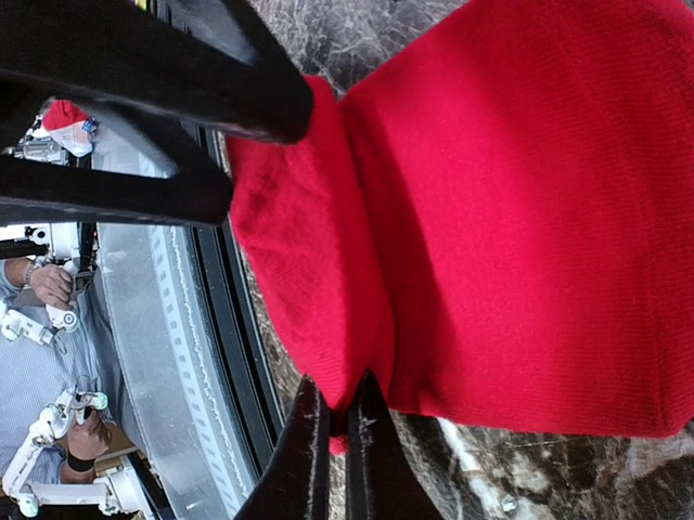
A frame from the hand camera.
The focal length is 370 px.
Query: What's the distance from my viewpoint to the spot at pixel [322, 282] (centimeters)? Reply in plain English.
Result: From the lens, the spot at pixel [322, 282] is about 7 centimeters away.
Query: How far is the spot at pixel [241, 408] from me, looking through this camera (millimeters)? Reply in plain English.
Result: In this image, the depth of the spot at pixel [241, 408] is roughly 171 millimeters.
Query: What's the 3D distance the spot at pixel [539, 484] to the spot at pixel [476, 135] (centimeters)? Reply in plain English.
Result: Between the spot at pixel [539, 484] and the spot at pixel [476, 135], the distance is 7 centimeters.
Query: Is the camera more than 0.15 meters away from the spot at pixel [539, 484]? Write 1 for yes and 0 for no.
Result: 0
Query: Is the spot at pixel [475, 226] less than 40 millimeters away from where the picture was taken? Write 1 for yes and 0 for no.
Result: 0
